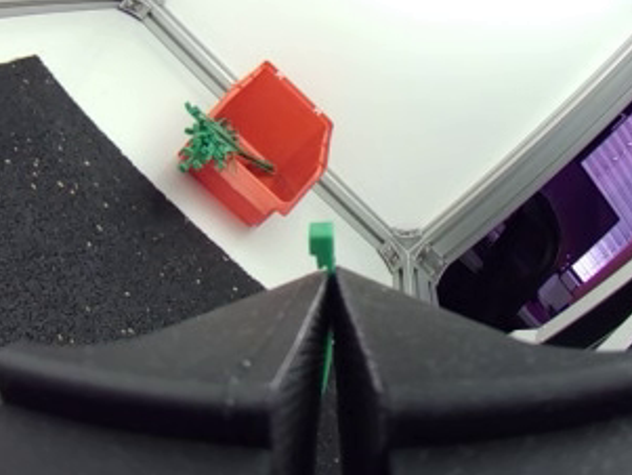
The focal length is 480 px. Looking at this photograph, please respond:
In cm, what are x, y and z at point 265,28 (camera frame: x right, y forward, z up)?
(-9.0, 76.0, 35.7)

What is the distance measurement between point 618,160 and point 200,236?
2.808 meters

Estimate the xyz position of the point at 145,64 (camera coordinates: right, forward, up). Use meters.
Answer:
(-0.263, 0.658, 0.256)

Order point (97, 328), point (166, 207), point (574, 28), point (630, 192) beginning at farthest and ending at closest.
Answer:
point (630, 192) > point (574, 28) > point (166, 207) > point (97, 328)

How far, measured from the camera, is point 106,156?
44.0 centimetres

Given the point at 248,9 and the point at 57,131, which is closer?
the point at 57,131

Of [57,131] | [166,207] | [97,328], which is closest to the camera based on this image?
[97,328]

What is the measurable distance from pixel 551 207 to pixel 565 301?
46.38 inches

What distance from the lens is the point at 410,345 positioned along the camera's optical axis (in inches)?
2.34

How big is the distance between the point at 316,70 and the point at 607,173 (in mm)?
2476

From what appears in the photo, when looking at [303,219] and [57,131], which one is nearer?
[57,131]

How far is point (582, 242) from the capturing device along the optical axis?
75.39 inches

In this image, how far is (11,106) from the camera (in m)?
0.364

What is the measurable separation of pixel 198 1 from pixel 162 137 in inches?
13.32

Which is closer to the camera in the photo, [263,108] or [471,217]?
[263,108]

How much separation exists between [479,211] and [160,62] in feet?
2.012

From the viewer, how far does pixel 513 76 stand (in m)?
0.749

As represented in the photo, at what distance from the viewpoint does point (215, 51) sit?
2.586ft

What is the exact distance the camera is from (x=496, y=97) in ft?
2.528

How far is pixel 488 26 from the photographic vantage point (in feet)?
2.340

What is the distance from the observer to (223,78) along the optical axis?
0.772 metres

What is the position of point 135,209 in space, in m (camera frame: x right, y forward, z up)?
(-0.172, 0.432, 0.023)

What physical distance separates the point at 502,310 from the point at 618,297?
0.749 metres
